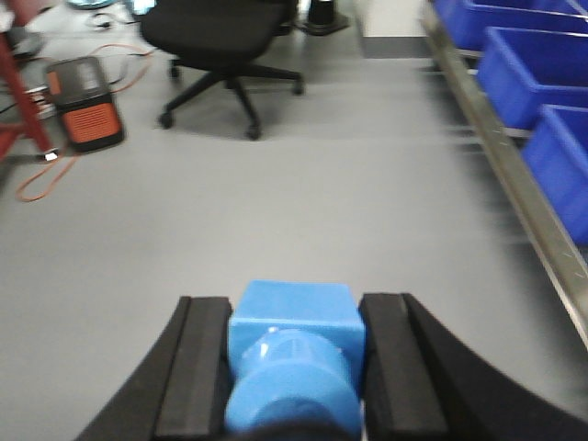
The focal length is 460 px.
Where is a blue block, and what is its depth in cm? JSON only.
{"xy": [297, 334], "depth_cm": 10.1}
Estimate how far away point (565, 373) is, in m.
1.225
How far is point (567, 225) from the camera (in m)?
1.101
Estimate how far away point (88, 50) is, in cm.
235.3
